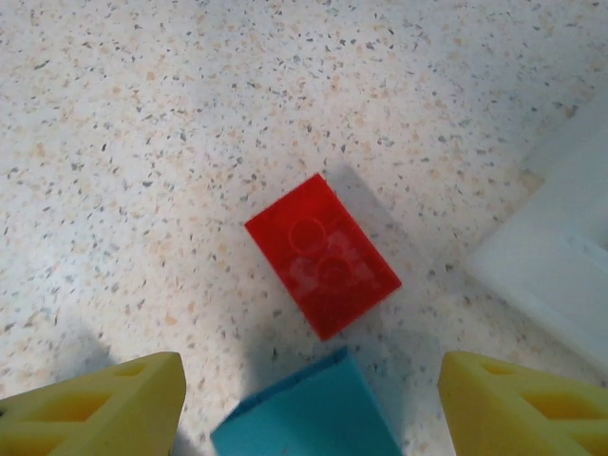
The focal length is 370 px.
Q: Determine the displacement, expressed in the gripper frame, that brings the fingertips to the blue container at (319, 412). [mm] Roughly is fine. Spell it out.
A: Three millimetres right, then twenty-one millimetres down, then four millimetres forward.
Q: Check whether the red lego sits less than 20 millimetres away from the jaw tips. Answer yes or no.
A: No.
